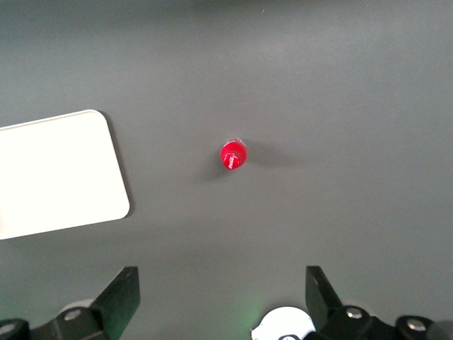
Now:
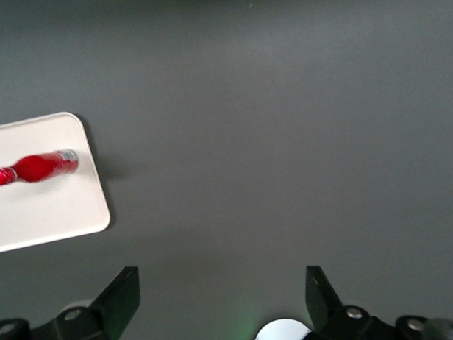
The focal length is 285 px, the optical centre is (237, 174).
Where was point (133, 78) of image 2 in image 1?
[153, 78]
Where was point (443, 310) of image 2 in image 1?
[443, 306]
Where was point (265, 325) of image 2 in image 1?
[270, 311]
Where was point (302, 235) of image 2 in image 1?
[307, 229]
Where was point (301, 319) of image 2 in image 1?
[305, 309]
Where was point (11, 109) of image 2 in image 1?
[44, 106]
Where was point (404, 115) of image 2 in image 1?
[410, 117]
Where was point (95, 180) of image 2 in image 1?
[117, 172]
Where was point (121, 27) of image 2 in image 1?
[143, 31]
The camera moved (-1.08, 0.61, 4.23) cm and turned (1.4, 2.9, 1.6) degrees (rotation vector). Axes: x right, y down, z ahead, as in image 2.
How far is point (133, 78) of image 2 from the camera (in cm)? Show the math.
In image 1: (153, 78)
Lens distortion: small
Without the rotation = (153, 78) rotated by (-1.4, -2.9, -1.6) degrees = (135, 87)
Parallax in y = 87 - 78 = 9 px, too small to triangulate
Estimated depth ≈ 57.8 cm
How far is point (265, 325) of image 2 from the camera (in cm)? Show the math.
In image 1: (270, 311)
Lens distortion: small
Without the rotation = (270, 311) rotated by (-1.4, -2.9, -1.6) degrees = (260, 318)
Parallax in y = 318 - 325 = -7 px, too small to triangulate
Estimated depth ≈ 69.5 cm
